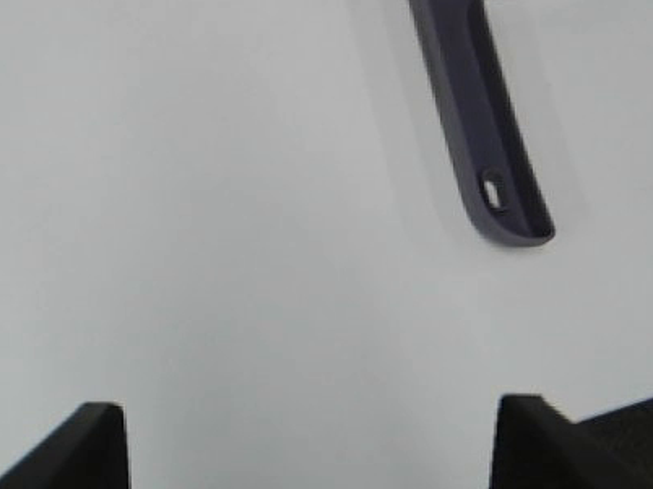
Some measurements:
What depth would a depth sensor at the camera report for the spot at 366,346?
32.4 cm
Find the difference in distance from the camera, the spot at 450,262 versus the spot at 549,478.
24.2 cm
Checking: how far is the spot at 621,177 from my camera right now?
36.0 cm
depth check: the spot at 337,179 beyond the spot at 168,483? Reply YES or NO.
YES
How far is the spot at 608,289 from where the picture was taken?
34.1 cm
